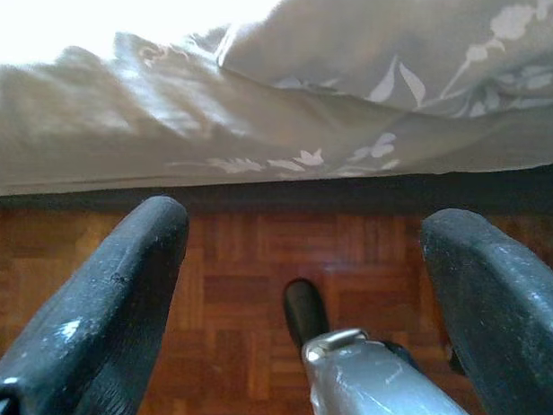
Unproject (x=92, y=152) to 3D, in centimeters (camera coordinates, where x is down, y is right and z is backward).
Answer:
(-4.8, -15.9, -31.1)

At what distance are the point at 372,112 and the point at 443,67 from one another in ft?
0.246

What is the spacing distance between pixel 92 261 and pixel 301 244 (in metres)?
0.637

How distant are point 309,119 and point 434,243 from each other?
19.2cm

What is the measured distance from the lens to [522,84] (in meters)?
0.219

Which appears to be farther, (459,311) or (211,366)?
(211,366)

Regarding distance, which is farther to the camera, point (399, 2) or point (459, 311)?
point (399, 2)

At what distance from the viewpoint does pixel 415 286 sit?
26.75 inches

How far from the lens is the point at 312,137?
28.5 cm

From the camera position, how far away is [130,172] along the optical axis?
353mm

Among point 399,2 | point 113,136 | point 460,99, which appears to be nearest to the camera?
point 399,2

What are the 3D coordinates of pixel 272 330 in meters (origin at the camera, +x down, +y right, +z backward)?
(0.233, -0.008, -0.690)

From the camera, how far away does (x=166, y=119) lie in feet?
0.922

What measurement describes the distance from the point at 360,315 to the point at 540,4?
597 millimetres

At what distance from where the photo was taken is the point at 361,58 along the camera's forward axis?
191 mm

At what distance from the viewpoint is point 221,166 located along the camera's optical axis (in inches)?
13.31

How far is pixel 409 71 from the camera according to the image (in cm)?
19.7

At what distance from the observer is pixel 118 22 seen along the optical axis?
0.850 ft

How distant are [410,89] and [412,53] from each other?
0.084ft

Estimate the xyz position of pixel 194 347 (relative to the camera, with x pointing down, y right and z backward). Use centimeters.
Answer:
(26.9, -15.9, -70.0)

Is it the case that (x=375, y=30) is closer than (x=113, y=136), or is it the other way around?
(x=375, y=30)

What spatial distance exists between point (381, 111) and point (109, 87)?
0.662ft

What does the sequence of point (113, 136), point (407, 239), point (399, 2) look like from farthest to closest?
point (407, 239) > point (113, 136) > point (399, 2)
